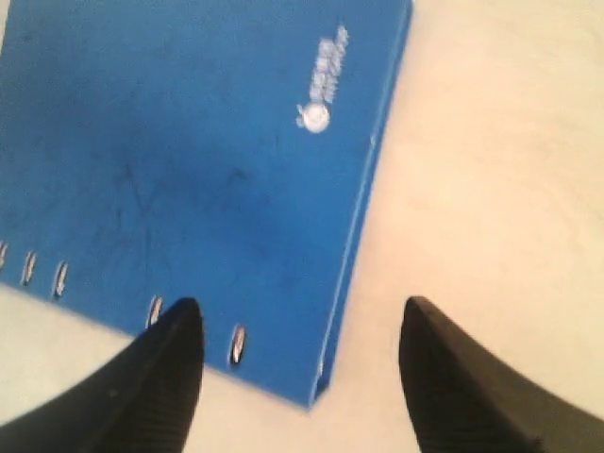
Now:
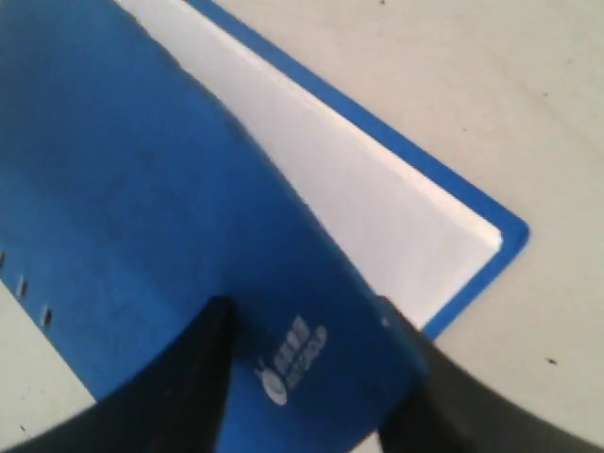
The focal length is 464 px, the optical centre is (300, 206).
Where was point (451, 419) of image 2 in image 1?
on the gripper
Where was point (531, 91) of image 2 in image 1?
[599, 208]
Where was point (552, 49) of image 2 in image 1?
out of view
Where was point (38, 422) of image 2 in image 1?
out of view
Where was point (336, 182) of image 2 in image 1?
[412, 275]
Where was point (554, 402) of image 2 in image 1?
out of view
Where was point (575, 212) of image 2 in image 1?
out of view
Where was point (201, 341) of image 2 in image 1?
on the gripper
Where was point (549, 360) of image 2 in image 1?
out of view
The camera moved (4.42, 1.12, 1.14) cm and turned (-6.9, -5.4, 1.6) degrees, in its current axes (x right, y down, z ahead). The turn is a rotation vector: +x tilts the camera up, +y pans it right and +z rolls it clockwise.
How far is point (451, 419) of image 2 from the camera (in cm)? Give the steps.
In image 1: it moves with the camera, so can't triangulate
Estimated depth ≈ 6.6 cm
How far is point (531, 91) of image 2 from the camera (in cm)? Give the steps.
In image 1: (599, 208)
Lens distortion: small
Without the rotation = (599, 208) rotated by (6.9, 5.4, -1.6) degrees = (667, 140)
Parallax in x = 667 - 531 = 136 px
Pixels from centre = 667 - 300 = 367 px
Depth = (focal length * move right - pixels from centre * move ahead) / parallax = (464 * 4.42 - 367 * 1.14) / 136 = (2050.88 - 418.38) / 136 = 1632.5 / 136 = 12.0 cm
